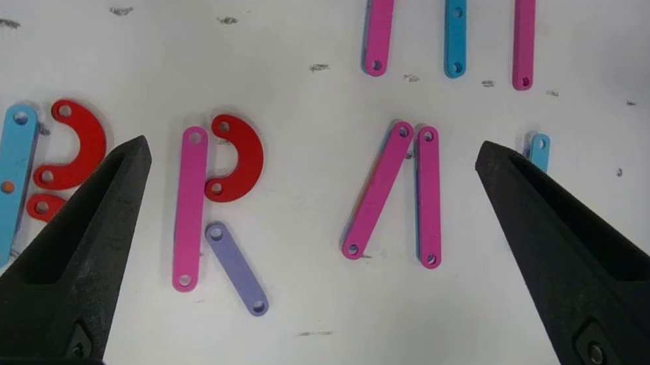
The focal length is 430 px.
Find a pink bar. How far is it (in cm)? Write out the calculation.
Position in the image: (428, 134)
Opposite edges: (426, 127), (429, 268)
Apparent size = √((429 − 426)² + (268 − 127)²) = 141 px
Actual size ≈ 13.0 cm
Distance from the camera = focal length × actual size / apparent size = 430 × 13.0 / 141 = 39.6 cm
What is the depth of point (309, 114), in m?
0.365
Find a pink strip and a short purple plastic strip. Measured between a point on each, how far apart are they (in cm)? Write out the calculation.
Pink strip: at (399, 140), depth ≈ 37.4 cm
Short purple plastic strip: at (218, 236), depth ≈ 34.7 cm
Offset across the image ≈ 17.5 cm
Depth offset = 37.4 − 34.7 = 2.7 cm
Straight-line distance = √(offset across the image² + depth offset²) = √(17.5² + 2.7²) = 17.7 cm
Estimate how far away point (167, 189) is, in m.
0.339
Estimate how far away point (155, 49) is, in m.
0.332
